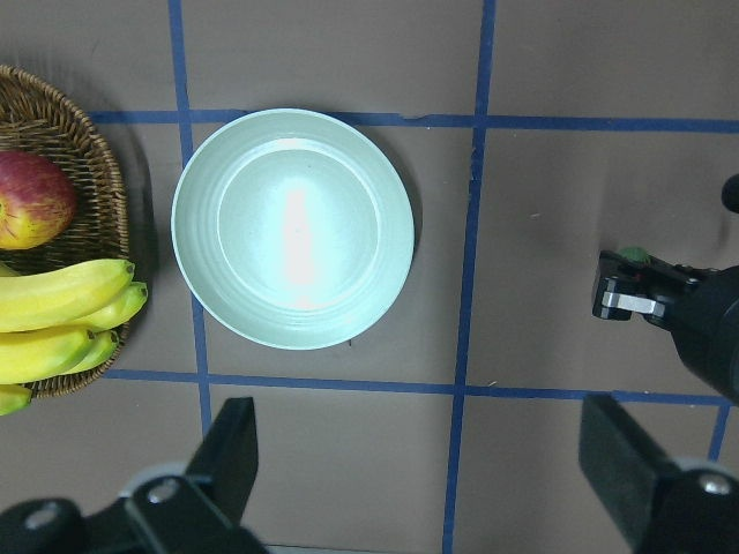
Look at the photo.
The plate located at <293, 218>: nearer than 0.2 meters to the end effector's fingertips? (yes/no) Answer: no
